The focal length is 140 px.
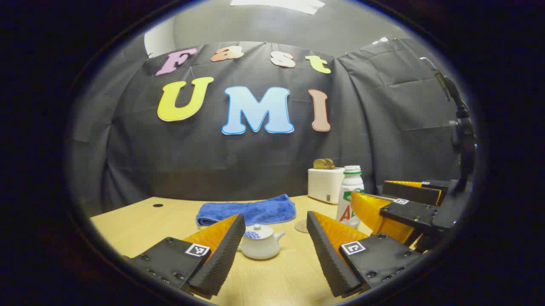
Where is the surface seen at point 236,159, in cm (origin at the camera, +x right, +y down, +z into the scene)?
(-21.8, 2.2, 75.3)

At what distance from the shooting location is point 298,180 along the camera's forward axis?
837 mm

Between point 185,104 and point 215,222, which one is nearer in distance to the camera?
point 215,222

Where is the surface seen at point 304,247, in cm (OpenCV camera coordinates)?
(6.9, 25.1, 25.8)

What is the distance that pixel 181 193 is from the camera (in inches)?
26.05

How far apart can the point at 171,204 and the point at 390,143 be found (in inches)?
52.32

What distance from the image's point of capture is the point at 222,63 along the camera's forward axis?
753 millimetres

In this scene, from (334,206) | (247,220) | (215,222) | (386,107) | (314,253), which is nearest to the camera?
(314,253)

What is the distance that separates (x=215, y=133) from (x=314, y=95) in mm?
743

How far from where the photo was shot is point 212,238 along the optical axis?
3.17 inches

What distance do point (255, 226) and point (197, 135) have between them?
2.221 feet

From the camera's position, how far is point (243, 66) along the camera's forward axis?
792 millimetres

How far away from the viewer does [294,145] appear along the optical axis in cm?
83.3

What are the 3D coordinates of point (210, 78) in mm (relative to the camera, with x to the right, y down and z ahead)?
(-444, -595, 710)

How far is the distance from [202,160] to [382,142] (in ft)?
3.605

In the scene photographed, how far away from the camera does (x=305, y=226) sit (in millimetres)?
373

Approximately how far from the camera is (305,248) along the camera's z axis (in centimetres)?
25.0

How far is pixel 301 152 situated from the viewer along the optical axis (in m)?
0.844

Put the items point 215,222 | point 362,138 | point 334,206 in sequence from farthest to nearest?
point 362,138 > point 334,206 > point 215,222

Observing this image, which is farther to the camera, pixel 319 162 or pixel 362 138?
pixel 362 138

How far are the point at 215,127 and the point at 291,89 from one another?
1.905 feet

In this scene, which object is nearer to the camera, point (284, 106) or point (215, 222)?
point (215, 222)

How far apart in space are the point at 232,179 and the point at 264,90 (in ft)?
2.184
